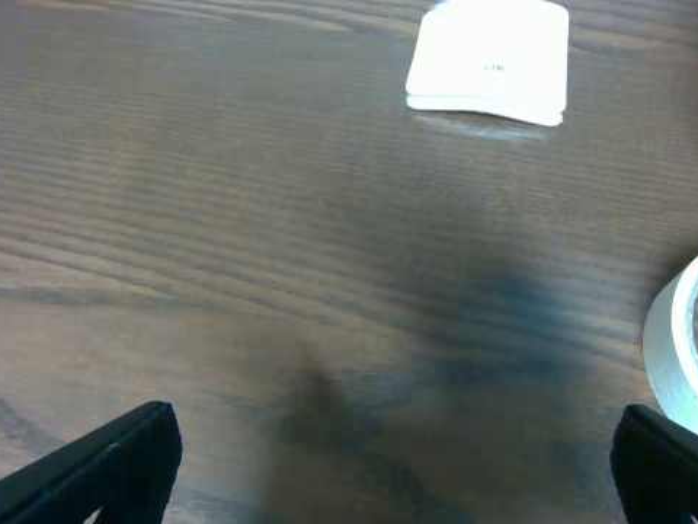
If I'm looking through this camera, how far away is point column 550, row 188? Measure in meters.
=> Roughly 0.210 m.
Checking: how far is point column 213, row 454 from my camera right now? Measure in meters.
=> Its depth is about 0.174 m.
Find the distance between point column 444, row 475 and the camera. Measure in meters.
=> Point column 444, row 475 sits about 0.161 m away.
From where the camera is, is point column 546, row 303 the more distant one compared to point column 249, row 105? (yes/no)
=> No
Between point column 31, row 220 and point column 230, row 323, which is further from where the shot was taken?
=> Point column 31, row 220, it's more distant.
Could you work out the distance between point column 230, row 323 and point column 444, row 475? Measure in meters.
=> Around 0.101 m.
